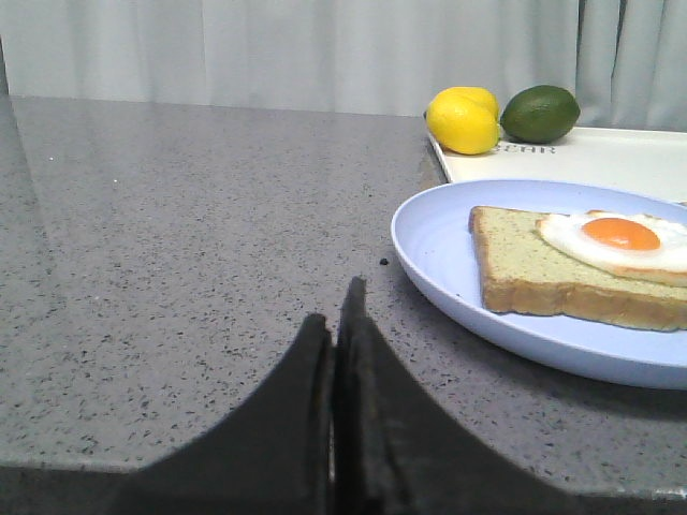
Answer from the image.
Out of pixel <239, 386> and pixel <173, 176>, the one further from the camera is pixel <173, 176>.
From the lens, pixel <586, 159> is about 57.3cm away.
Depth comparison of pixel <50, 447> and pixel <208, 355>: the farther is pixel <208, 355>.
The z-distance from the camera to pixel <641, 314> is 26.7cm.
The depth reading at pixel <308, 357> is 9.8cm.
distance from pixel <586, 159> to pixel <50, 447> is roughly 55.2cm
